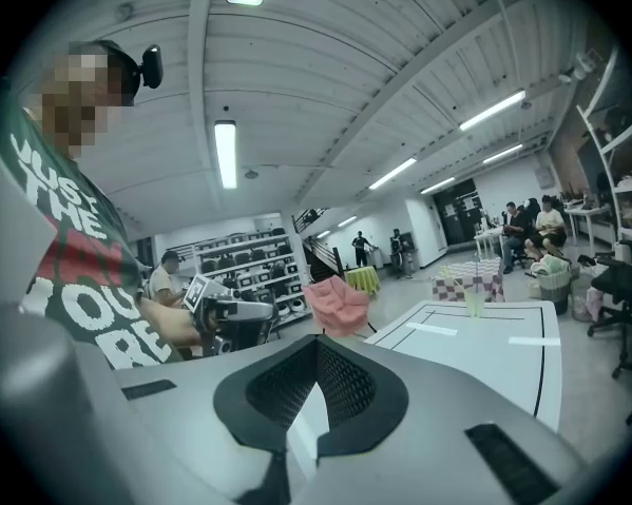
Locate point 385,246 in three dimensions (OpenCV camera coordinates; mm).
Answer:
(2453, -228, 5315)

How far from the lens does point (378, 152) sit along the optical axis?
2.824 metres

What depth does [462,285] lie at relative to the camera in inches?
43.62

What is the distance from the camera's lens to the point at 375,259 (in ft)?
17.666

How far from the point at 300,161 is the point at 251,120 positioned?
1.239 m

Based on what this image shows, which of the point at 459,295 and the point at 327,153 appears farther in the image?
the point at 327,153

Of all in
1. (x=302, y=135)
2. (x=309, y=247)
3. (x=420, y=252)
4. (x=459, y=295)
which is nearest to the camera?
(x=459, y=295)

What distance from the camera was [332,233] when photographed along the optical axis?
592.9 cm

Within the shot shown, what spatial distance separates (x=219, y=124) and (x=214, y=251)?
2439 mm

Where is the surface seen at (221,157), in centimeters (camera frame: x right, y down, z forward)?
(-110.3, -109.9, 154.4)

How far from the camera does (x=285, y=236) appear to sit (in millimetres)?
3591

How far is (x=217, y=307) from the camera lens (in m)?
0.239

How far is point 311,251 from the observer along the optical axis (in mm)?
5764

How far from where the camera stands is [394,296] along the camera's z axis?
3.215 m

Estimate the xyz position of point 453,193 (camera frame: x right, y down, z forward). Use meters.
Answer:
(5.145, -2.264, 4.654)

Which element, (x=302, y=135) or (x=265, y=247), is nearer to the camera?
(x=302, y=135)

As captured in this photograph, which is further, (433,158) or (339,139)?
(433,158)

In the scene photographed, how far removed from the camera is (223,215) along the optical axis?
3533 millimetres

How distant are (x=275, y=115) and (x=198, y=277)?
85.46 inches

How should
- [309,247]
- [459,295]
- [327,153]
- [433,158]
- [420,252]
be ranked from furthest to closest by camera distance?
[309,247] → [420,252] → [433,158] → [327,153] → [459,295]

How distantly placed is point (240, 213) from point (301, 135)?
238.8 centimetres

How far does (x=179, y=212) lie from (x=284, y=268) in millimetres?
2673

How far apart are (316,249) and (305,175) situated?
118.72 inches
